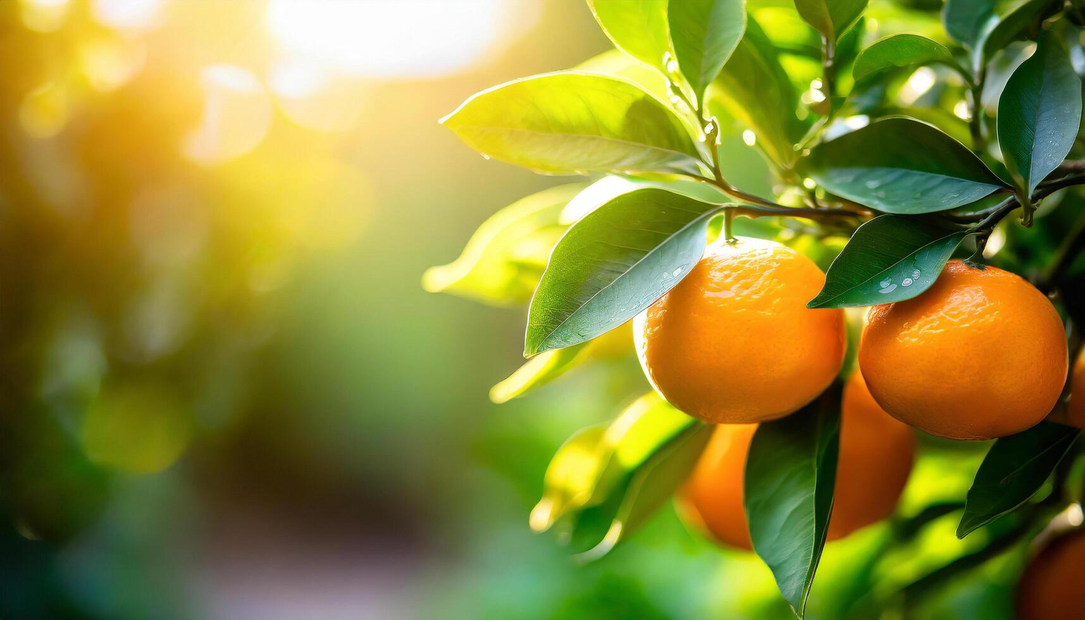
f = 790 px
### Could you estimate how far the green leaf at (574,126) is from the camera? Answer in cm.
Around 21.2cm.

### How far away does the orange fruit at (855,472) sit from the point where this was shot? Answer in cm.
I'd say 25.1cm.

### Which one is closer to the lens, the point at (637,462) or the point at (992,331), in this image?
The point at (992,331), I think.

